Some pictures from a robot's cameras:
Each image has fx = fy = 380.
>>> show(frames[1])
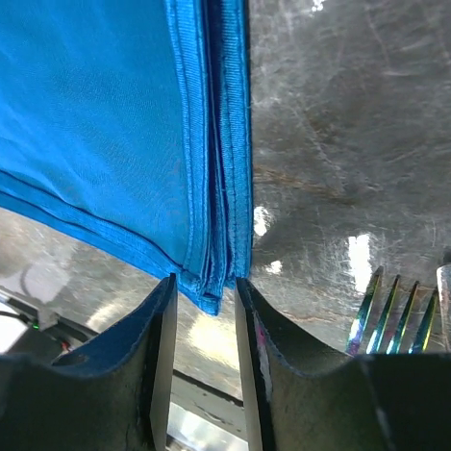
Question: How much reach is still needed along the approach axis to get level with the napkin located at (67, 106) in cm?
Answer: 3.8cm

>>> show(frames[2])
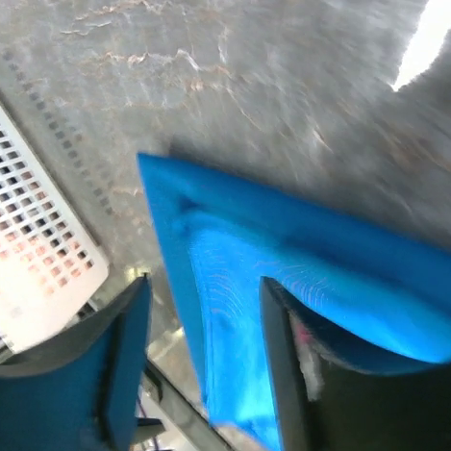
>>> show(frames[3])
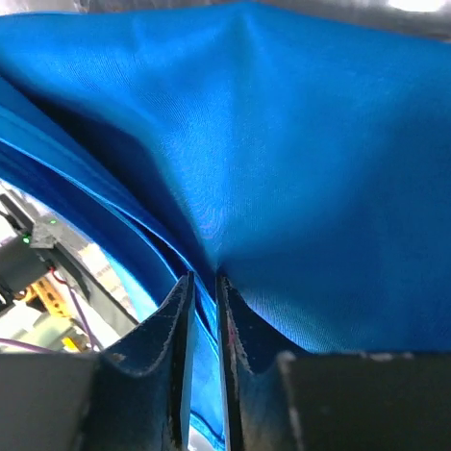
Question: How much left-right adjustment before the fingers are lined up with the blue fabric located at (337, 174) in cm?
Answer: 2.7cm right

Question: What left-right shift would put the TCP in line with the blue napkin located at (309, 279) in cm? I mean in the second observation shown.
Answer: 3.8cm right

